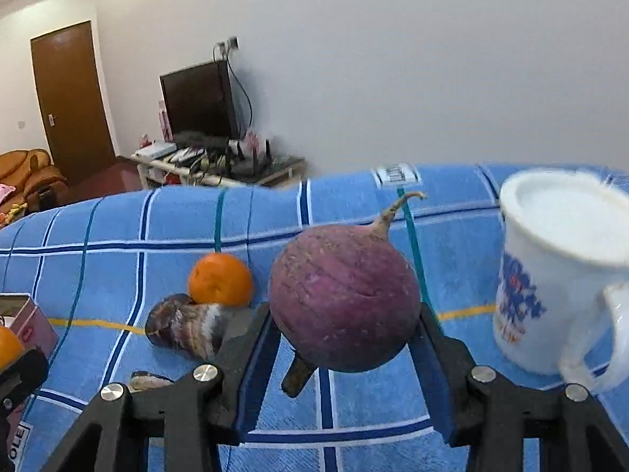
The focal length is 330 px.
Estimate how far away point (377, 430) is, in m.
0.148
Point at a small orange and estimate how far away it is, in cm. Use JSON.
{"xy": [220, 277], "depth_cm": 21.5}
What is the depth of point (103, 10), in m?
2.435
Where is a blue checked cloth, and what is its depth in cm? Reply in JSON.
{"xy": [344, 465], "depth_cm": 13.1}
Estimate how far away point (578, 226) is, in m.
0.138
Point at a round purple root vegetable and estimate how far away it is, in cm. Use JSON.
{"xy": [344, 295], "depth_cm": 8.7}
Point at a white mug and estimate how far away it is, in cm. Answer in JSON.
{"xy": [579, 241], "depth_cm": 12.5}
